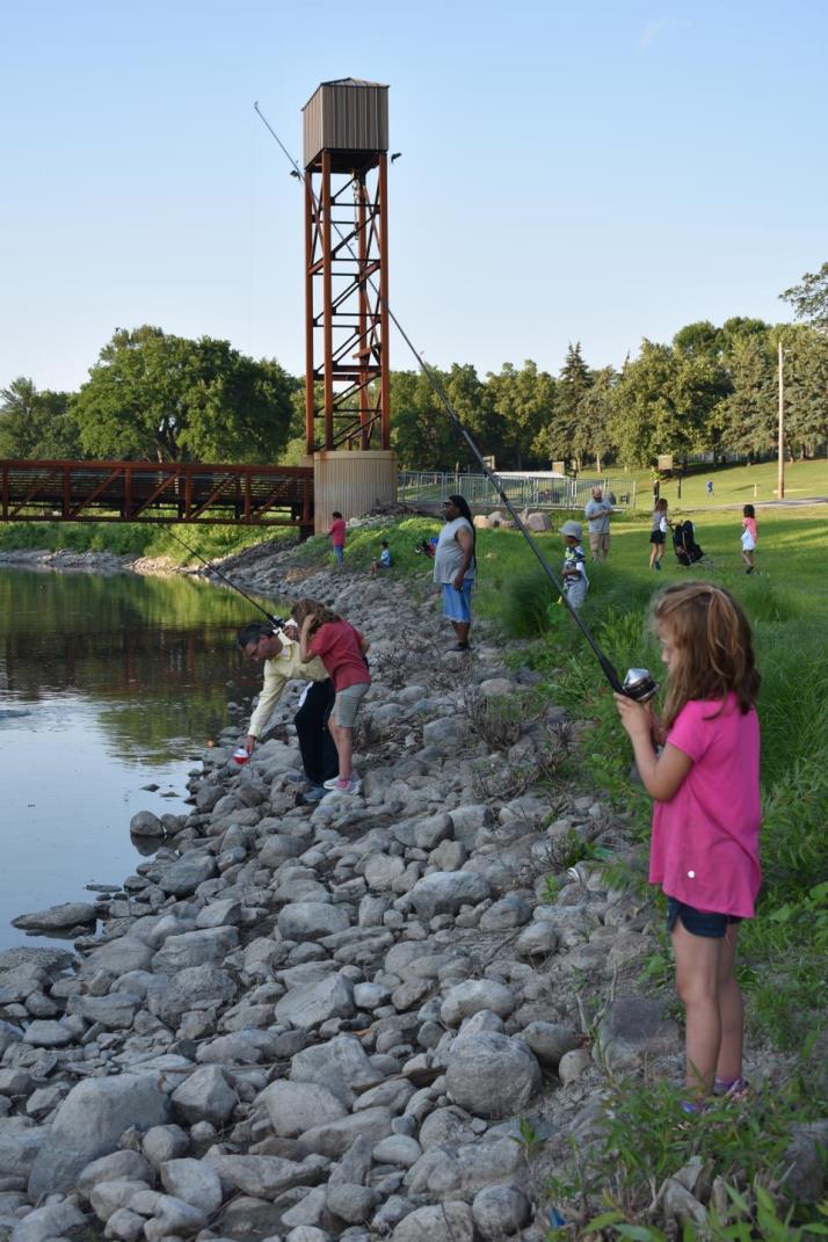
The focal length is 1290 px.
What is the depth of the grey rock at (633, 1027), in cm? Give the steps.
Endpoints: (596, 1032), (679, 1032)
Real size ≈ 30.5 cm
Apparent size = 679 - 596 = 83 px
Depth = focal length * real size / apparent size = 1290 * 30.5 / 83 = 474.0 cm
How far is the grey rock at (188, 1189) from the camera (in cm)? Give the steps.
Endpoints: (161, 1165), (222, 1200)
Real size ≈ 26.0 cm
Apparent size = sqrt((222 - 161)^2 + (1200 - 1165)^2) = 70 px
Depth = focal length * real size / apparent size = 1290 * 26.0 / 70 = 479.1 cm
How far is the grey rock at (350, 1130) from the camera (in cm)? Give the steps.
Endpoints: (301, 1149), (392, 1119)
Real size ≈ 36.2 cm
Apparent size = sqrt((392 - 301)^2 + (1149 - 1119)^2) = 96 px
Depth = focal length * real size / apparent size = 1290 * 36.2 / 96 = 486.4 cm
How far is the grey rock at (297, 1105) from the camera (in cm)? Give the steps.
Endpoints: (272, 1129), (337, 1098)
Real size ≈ 28.5 cm
Apparent size = sqrt((337 - 272)^2 + (1129 - 1098)^2) = 72 px
Depth = focal length * real size / apparent size = 1290 * 28.5 / 72 = 510.6 cm
